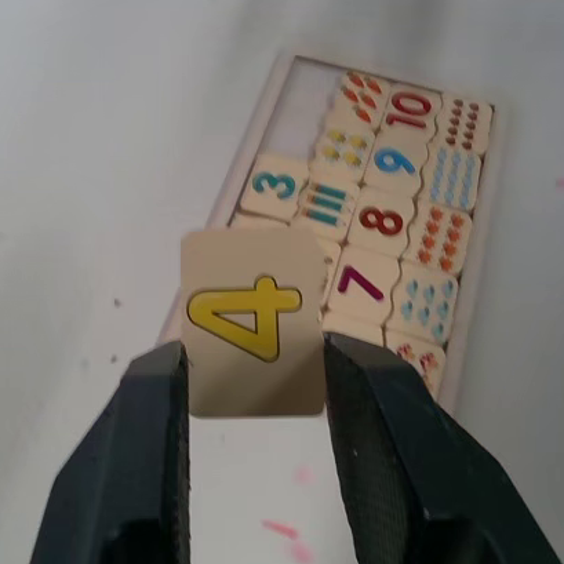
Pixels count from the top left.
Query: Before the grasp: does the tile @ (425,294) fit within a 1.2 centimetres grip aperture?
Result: No.
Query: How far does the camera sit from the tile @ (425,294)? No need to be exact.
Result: 10 inches.
